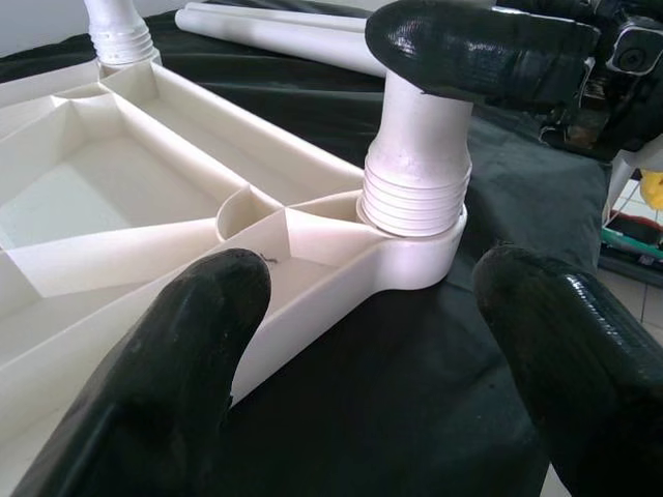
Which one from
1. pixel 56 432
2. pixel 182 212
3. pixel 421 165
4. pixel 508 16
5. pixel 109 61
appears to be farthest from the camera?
pixel 109 61

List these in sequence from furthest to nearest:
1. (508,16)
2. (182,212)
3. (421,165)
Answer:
(182,212)
(421,165)
(508,16)

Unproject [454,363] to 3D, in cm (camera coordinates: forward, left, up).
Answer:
(20.5, -5.8, -5.6)

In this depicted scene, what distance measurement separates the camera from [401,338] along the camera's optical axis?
0.214 meters

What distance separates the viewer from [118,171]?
295mm

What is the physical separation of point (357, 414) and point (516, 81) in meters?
0.144

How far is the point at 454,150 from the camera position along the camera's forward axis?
19.0 centimetres

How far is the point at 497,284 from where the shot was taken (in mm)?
90

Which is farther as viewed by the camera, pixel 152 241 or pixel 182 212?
pixel 182 212

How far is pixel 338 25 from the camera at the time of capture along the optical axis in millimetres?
426

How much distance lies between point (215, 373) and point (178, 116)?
32.7cm

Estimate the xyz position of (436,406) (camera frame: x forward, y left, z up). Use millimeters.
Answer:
(190, -46, -71)

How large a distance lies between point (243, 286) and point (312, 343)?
13.2 cm

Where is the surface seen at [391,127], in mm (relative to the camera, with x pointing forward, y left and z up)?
(188, -25, 54)

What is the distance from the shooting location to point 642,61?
11.2 cm

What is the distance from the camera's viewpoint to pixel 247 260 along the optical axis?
92mm

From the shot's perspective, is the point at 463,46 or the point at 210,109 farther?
the point at 210,109

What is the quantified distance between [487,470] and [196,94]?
12.32 inches

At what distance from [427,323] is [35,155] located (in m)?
0.277

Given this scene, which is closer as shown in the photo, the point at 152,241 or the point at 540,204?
the point at 152,241

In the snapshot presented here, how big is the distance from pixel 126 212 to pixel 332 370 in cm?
16.4

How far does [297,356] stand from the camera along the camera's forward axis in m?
0.207

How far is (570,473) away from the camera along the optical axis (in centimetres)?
6.8
